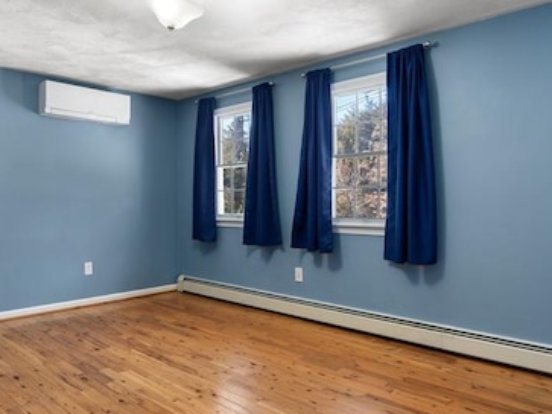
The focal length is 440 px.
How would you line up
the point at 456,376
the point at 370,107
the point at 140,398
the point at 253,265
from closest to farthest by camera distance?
1. the point at 140,398
2. the point at 456,376
3. the point at 370,107
4. the point at 253,265

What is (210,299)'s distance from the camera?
502cm

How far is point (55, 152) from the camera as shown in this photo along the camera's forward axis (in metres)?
4.31

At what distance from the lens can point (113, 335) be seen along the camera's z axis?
354 centimetres

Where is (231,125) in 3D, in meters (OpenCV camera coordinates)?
(-0.54, -0.97, 5.14)

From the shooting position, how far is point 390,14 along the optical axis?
3.09 m

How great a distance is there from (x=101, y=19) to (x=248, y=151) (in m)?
2.09

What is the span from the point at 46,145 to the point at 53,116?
304 millimetres

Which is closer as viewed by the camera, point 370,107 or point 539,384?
point 539,384

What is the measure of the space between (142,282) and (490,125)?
3908mm

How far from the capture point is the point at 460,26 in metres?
3.35

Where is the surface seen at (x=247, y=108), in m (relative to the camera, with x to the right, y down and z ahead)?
(-0.34, -1.10, 4.86)

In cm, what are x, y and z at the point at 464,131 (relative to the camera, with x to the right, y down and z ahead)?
(137, -56, 336)

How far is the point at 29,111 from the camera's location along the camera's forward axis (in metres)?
4.10

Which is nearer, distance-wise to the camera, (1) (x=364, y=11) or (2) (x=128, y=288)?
(1) (x=364, y=11)

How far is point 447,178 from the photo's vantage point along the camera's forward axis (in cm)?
343

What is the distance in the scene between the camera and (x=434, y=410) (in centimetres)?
241

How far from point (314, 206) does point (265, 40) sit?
150 centimetres

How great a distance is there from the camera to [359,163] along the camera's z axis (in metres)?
3.98

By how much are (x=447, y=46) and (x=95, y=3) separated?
2.55m

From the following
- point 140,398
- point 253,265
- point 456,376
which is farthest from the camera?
point 253,265

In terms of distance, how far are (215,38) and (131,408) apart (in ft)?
8.78
